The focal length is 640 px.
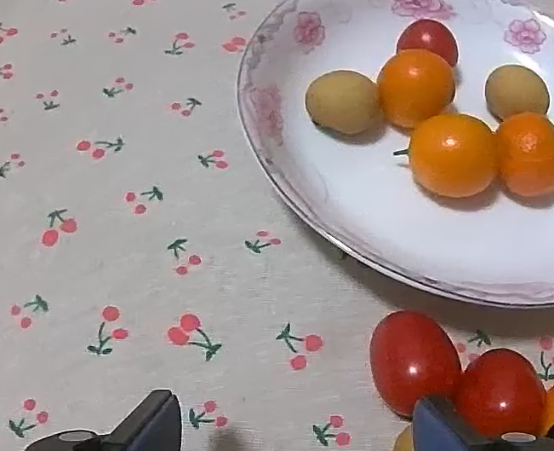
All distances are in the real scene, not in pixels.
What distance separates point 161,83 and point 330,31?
0.08 m

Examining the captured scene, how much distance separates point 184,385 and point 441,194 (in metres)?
0.12

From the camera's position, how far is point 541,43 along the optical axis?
289 millimetres

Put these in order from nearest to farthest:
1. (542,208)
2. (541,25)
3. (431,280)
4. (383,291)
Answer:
(431,280)
(383,291)
(542,208)
(541,25)

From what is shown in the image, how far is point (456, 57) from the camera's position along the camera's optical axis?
278 millimetres

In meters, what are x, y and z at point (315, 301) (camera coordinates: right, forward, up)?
(0.014, 0.225, -0.027)

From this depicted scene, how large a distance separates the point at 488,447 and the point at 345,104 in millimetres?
169

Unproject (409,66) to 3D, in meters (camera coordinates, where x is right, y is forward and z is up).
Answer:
(0.053, 0.249, 0.064)

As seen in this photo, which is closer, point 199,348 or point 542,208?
point 199,348

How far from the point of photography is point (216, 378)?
20.7 centimetres

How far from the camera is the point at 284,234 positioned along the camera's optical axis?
240 mm

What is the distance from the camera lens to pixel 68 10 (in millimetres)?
312

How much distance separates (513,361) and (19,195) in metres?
0.19

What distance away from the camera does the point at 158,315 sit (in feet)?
0.71

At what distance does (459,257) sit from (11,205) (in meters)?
0.17

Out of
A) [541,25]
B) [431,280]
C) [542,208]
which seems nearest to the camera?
[431,280]

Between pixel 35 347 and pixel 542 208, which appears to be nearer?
pixel 35 347

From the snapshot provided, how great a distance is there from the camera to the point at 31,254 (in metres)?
0.23

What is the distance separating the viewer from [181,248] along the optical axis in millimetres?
233

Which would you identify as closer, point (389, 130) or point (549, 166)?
point (549, 166)

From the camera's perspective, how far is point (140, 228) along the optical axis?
236 millimetres

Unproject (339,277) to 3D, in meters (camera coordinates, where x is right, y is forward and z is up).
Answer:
(0.023, 0.231, -0.019)

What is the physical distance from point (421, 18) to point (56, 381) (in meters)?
0.22
